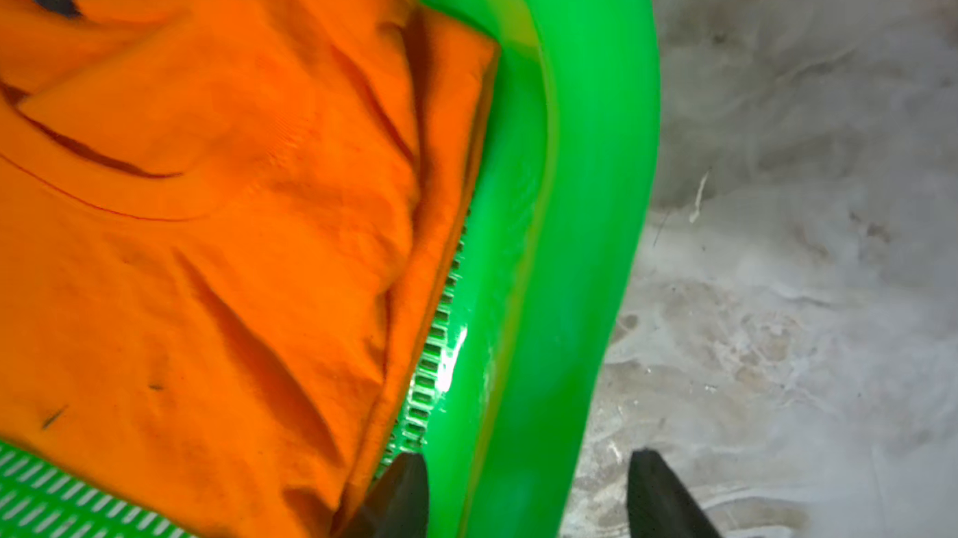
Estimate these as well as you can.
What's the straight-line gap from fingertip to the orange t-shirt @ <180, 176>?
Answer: About 15.3 centimeters.
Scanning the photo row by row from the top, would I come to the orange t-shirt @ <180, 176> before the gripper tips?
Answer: Yes.
